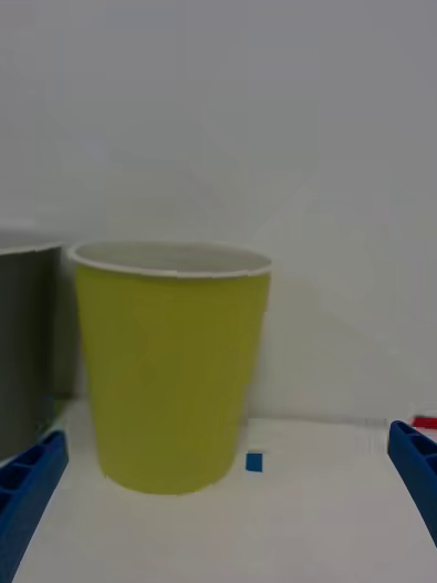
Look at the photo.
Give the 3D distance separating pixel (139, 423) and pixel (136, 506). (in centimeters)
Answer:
About 8.4 centimeters.
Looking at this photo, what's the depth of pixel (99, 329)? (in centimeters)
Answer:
Estimated at 38.7 centimeters.
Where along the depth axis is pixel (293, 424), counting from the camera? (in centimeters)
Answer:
About 57.6 centimeters from the camera.
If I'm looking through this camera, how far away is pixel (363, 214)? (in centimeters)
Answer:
Maybe 50.6 centimeters.
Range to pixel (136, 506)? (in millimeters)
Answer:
Estimated at 406 millimeters.
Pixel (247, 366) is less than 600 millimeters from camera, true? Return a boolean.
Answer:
True
